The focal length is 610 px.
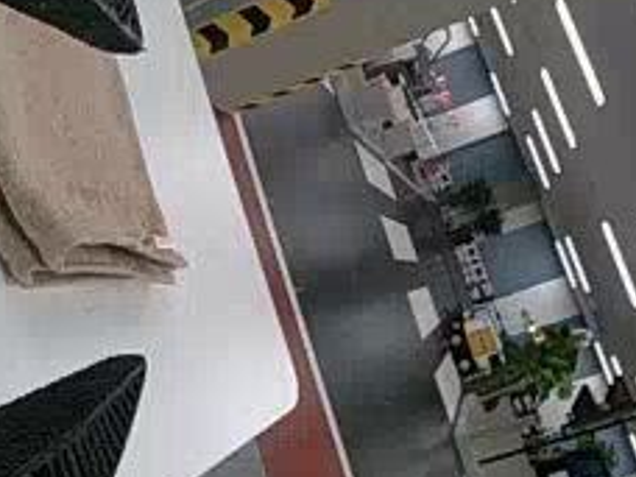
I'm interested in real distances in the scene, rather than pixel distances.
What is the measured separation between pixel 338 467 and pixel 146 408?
2.993 metres

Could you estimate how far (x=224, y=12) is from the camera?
245.9cm

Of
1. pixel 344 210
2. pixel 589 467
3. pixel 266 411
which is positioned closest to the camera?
pixel 266 411

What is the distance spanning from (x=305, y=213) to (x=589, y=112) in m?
4.328

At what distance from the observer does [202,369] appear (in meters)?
0.540

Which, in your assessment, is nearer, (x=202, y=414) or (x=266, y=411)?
(x=202, y=414)

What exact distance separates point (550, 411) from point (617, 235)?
3.602 m

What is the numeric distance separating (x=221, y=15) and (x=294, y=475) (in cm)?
198.5

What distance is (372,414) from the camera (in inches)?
161.63

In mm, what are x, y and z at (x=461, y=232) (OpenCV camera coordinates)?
(3237, -133, 13354)

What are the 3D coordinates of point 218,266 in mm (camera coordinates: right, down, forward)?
(-99, 27, 635)

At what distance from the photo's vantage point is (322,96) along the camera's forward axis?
6221 millimetres

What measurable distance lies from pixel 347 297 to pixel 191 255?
395.0 centimetres

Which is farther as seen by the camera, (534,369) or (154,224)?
(534,369)

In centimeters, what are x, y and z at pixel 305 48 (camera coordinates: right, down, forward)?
(-5.4, -88.1, 277.9)

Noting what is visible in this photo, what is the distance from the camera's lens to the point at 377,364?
4.647 metres

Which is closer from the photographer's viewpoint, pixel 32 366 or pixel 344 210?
pixel 32 366

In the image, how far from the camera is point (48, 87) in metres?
0.437

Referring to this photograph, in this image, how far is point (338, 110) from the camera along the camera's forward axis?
22.766 feet

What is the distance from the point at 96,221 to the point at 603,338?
13166 mm

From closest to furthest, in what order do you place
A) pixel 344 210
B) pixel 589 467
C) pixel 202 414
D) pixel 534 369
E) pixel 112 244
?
pixel 112 244
pixel 202 414
pixel 344 210
pixel 534 369
pixel 589 467

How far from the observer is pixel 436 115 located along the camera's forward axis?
12.817 m

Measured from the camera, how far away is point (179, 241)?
1.896 feet
